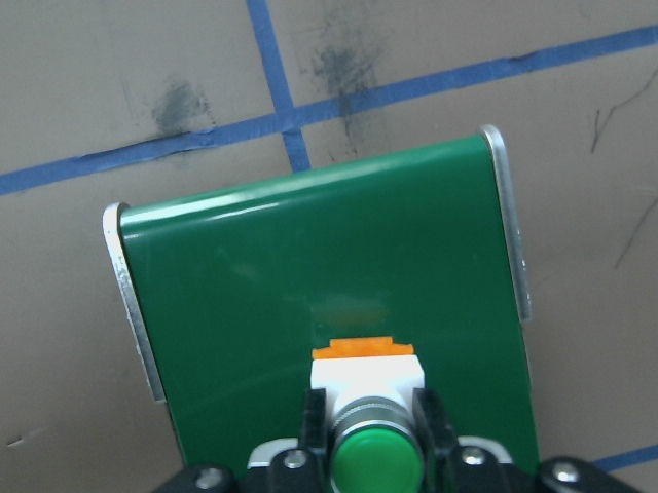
in the picture how much farther away the spot at x=22, y=162 is than the spot at x=281, y=469

5 inches.

Find the distance between the button @ x=375, y=452 and the camera.

5 inches.

Does the spot at x=405, y=410 sit beyond the 12 inches mark from the camera? (yes/no)

No.

i need the depth for the belt @ x=309, y=267

8 inches.

Which object lies further away from the lens, the spot at x=393, y=425 or the spot at x=215, y=319?

The spot at x=215, y=319.

From the camera, how far is the spot at x=181, y=68?

10 inches.

Need depth of the spot at x=573, y=306 from the camera.

11 inches.

